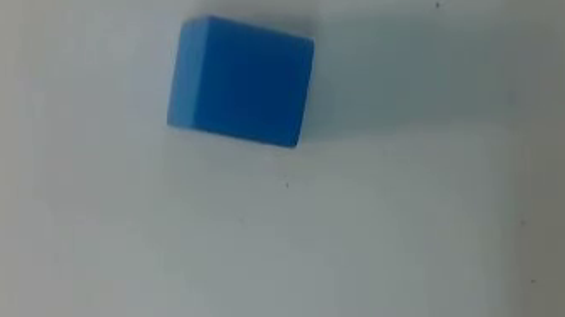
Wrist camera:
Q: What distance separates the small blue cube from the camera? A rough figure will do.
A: About 26 centimeters
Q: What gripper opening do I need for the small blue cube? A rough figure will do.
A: About 4 centimeters
